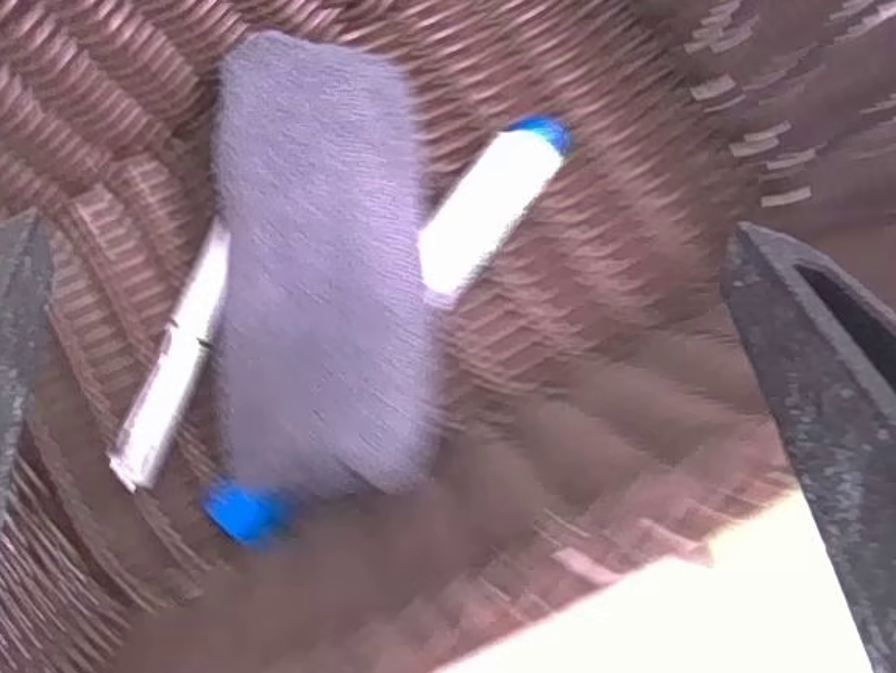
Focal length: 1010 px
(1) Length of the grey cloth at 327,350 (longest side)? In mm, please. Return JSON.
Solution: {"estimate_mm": 133}
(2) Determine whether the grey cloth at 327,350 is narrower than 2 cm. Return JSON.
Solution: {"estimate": false}
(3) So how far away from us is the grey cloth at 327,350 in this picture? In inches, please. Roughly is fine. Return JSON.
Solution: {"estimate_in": 11}
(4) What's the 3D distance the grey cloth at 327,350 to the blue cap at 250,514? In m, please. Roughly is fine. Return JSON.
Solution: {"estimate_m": 0.05}
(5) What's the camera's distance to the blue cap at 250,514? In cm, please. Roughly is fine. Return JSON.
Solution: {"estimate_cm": 30}
